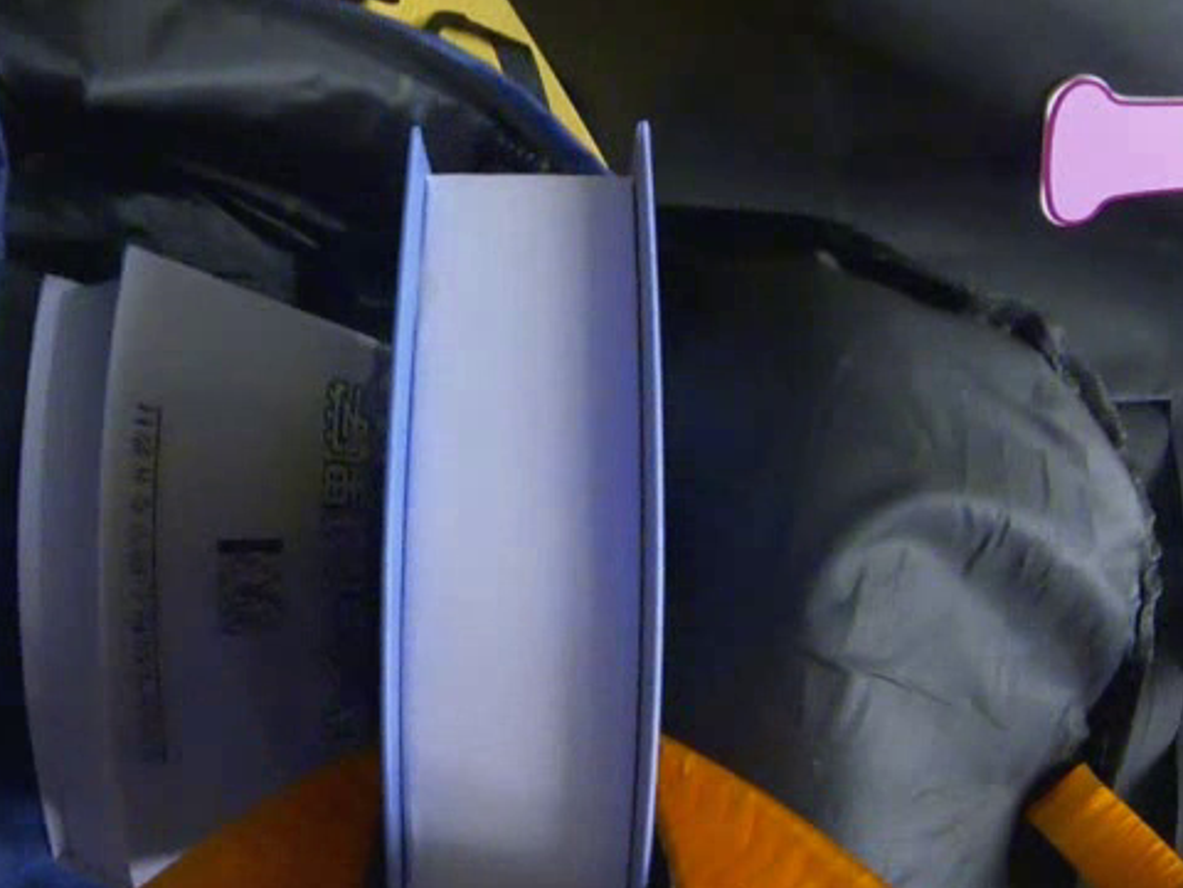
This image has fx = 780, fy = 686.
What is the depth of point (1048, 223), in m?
0.510
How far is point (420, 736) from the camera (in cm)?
10.2
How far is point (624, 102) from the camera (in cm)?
52.0
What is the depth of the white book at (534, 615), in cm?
11.1
